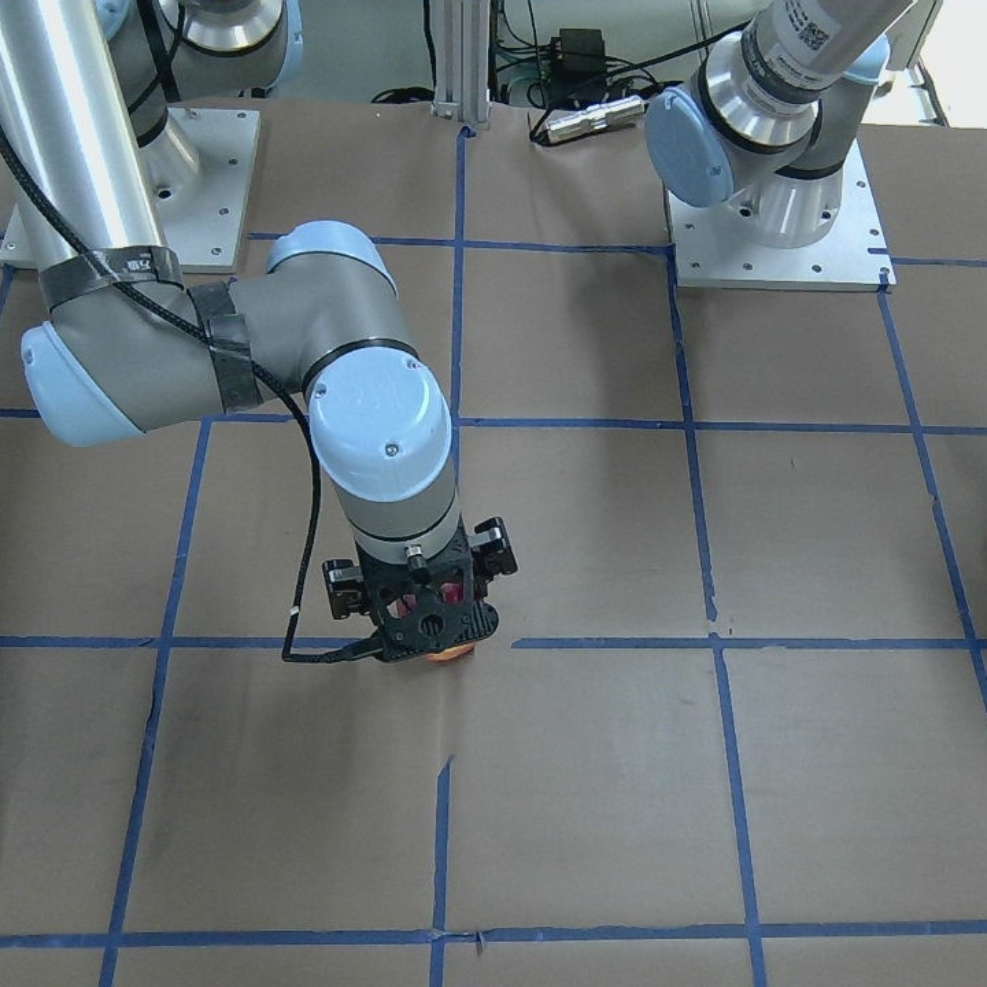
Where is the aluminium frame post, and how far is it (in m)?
(462, 28), 1.090 m
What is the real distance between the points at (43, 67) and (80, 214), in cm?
8.1
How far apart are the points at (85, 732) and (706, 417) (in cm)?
64.9
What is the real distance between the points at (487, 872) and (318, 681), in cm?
21.6
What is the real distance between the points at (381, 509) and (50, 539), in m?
0.487
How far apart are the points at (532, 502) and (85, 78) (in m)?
0.524
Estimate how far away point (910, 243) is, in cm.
113.1
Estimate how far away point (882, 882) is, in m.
0.770
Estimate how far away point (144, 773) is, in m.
0.782
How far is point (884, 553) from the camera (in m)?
0.921
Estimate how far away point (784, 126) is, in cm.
87.6
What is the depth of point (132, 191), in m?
0.553
